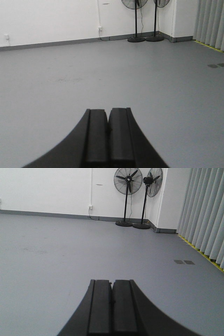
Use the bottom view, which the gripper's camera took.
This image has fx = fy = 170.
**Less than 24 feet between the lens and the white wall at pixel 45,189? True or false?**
True.

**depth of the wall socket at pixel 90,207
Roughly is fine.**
About 13 feet.

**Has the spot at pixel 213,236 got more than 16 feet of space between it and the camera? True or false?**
False.

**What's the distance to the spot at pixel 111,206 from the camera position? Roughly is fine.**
About 13 feet.

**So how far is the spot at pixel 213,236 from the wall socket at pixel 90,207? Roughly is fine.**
About 8 feet.

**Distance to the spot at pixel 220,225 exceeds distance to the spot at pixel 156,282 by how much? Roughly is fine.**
About 1 foot.

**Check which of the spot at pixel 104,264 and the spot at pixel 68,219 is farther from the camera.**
The spot at pixel 68,219.

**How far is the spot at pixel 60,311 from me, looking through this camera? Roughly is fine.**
About 4 feet.

